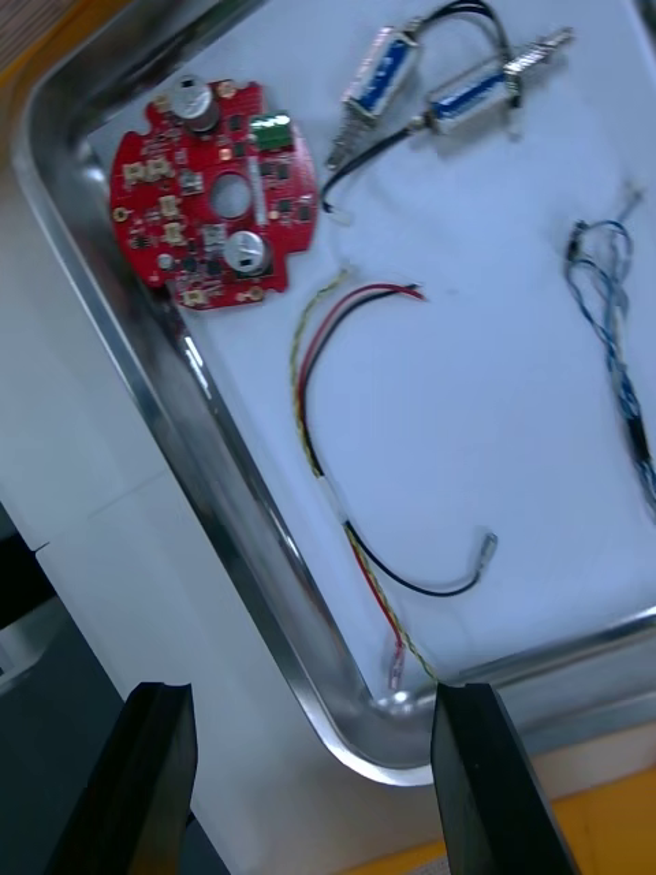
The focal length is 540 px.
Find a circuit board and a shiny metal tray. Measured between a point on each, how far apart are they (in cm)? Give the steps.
Circuit board: pixel (163, 193), depth ≈ 23.0 cm
Shiny metal tray: pixel (53, 159), depth ≈ 23.1 cm
Offset in the image plane ≈ 5.0 cm
Depth offset = 23.1 - 23.0 = 0.1 cm
Distance = √(offset in the image plane² + depth offset²) = √(5.0² + 0.1²) = 5.0 cm
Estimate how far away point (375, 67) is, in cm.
20.5
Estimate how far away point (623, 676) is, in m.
0.217
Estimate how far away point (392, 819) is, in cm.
27.2
